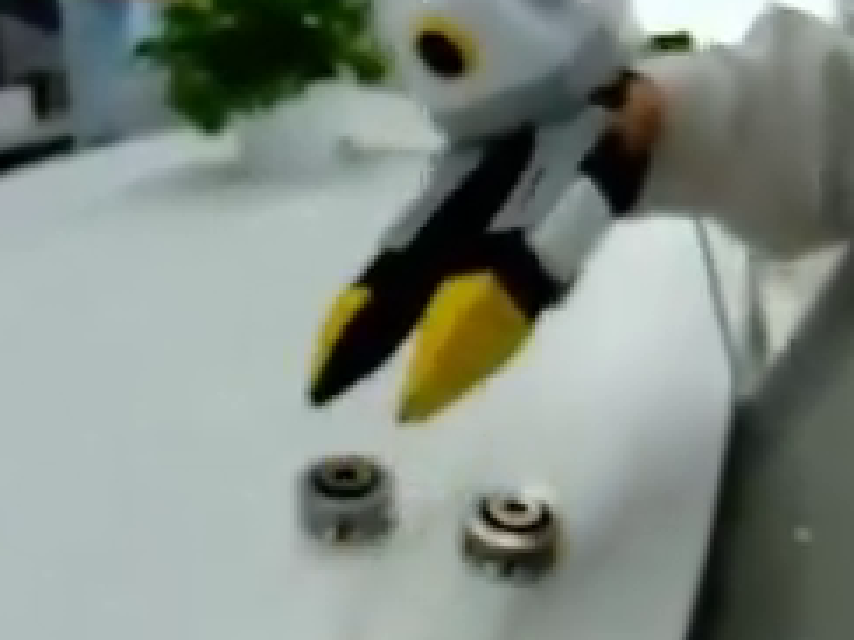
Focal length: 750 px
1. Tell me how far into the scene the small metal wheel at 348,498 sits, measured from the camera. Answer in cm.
approximately 30.4 centimeters
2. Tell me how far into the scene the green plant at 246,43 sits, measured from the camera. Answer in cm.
approximately 84.7 centimeters
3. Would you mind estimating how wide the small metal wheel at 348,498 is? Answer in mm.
approximately 39 millimeters
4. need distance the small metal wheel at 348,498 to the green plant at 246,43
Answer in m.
approximately 0.744 meters
